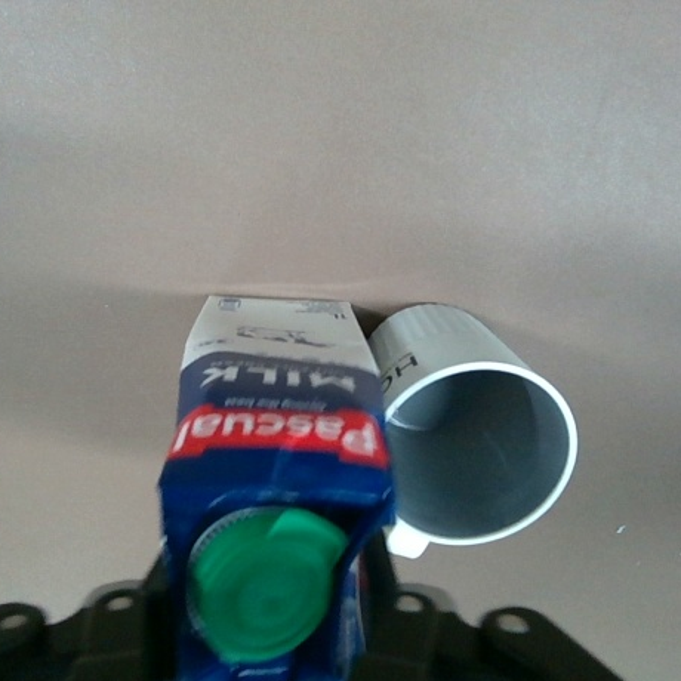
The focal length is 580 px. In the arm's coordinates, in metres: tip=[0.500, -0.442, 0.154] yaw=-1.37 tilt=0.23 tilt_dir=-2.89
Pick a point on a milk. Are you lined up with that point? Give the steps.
Milk: at (273, 444)
Where the gripper would land: (278, 578)
Gap right in the image: about 0.002 m
Gap up in the image: about 0.050 m
Image right, in the arm's axes = (cos(yaw), sin(yaw)) = (cos(-1.37), sin(-1.37)) = (0.199, -0.980)
Image up, in the arm's axes = (-sin(yaw), cos(yaw)) = (0.980, 0.199)
Move = gap right * image right + gap up * image up = 0.002 * (0.199, -0.980) + 0.050 * (0.980, 0.199) = (0.049, 0.008) m
Goal = tip + move = (0.500, -0.442) + (0.049, 0.008) = (0.549, -0.434) m
Length of the move = sqrt(0.049^2 + 0.008^2) = 0.050 m
Lined up (within 0.02 m)? 0.050 >= 0.02, so no
